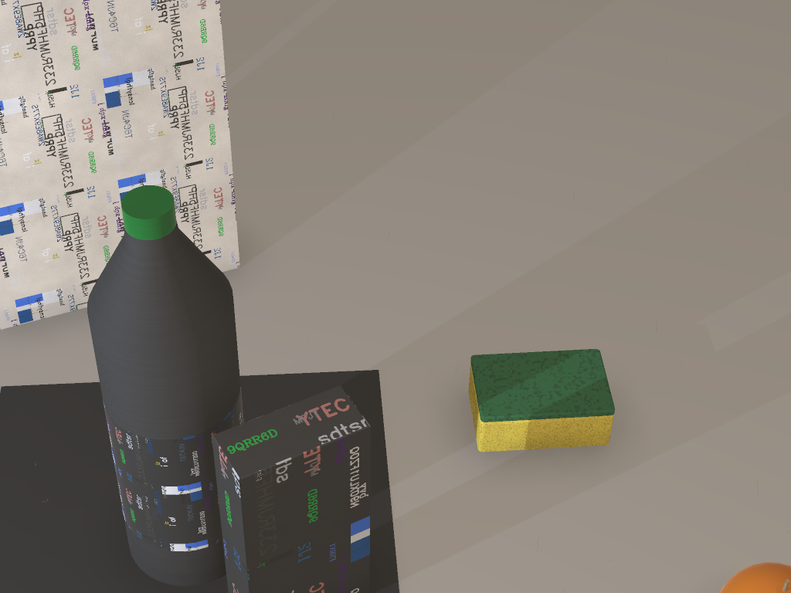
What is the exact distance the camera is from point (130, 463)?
3.104ft

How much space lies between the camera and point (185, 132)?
45.06 inches

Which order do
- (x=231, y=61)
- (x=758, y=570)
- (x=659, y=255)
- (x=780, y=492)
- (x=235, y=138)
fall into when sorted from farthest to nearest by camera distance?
(x=231, y=61) → (x=235, y=138) → (x=659, y=255) → (x=780, y=492) → (x=758, y=570)

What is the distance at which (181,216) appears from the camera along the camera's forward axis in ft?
3.932

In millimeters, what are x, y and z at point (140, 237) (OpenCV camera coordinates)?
(-145, -34, 841)

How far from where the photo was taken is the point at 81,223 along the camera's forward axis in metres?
1.163

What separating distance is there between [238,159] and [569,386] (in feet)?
1.391

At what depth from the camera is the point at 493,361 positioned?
113.0cm

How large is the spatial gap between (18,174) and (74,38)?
12.2cm

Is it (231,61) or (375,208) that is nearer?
(375,208)

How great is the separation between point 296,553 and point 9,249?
0.373m

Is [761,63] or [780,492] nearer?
[780,492]

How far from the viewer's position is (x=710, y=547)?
1058mm

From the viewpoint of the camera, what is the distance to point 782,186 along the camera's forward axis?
1.353 meters

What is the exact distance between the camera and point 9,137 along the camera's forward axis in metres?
1.085

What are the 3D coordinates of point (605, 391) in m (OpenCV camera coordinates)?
(0.157, 0.072, 1.110)

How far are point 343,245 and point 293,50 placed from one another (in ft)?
0.988
